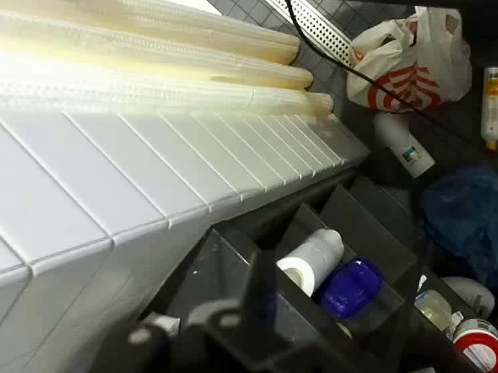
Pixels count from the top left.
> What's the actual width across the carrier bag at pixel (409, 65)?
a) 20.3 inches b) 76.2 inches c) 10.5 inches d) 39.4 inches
c) 10.5 inches
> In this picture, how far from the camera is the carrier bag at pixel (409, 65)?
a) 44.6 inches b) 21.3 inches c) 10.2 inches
a) 44.6 inches
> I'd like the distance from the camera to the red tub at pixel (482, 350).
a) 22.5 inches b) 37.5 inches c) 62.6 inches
b) 37.5 inches
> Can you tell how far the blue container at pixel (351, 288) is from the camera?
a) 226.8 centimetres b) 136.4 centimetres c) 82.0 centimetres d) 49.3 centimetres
c) 82.0 centimetres
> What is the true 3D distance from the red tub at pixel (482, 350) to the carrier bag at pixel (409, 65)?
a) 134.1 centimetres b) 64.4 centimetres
b) 64.4 centimetres
